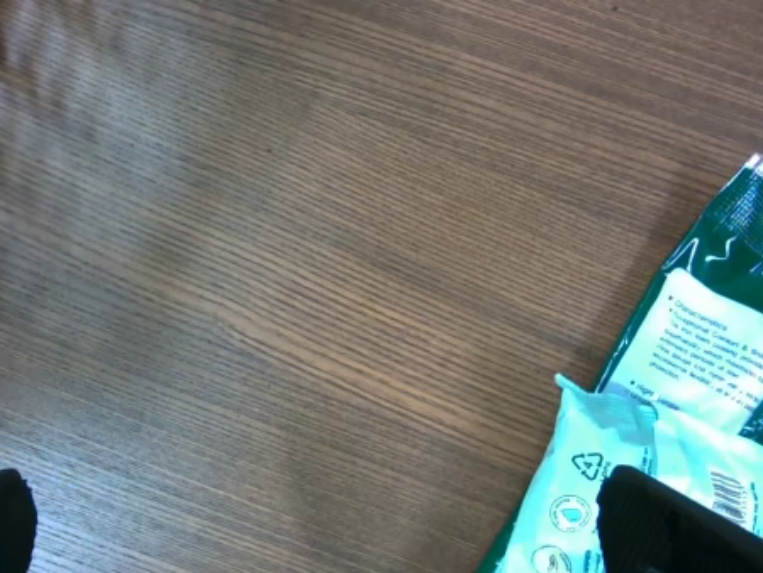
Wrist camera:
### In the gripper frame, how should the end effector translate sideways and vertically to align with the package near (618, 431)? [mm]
99 mm to the right, then 45 mm down.

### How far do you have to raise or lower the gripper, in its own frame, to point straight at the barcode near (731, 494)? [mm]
64 mm down.

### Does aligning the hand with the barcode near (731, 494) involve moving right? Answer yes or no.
Yes.

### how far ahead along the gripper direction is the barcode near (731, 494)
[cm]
Roughly 6.6 cm.

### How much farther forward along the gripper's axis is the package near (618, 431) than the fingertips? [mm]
Roughly 74 mm.

